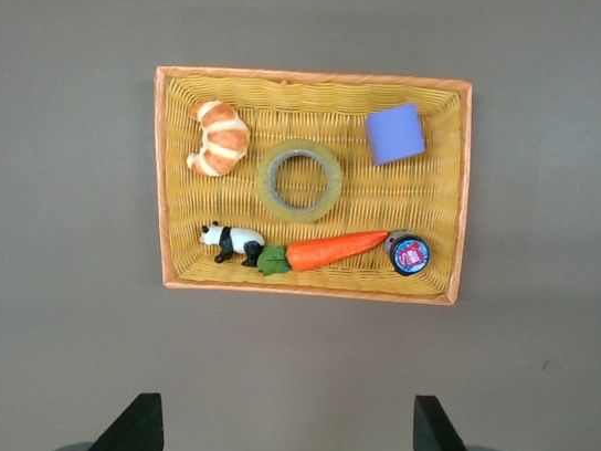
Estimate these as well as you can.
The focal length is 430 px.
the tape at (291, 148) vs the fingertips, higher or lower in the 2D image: higher
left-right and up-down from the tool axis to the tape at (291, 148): 2 cm to the left / 17 cm up
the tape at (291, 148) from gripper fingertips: 45 cm
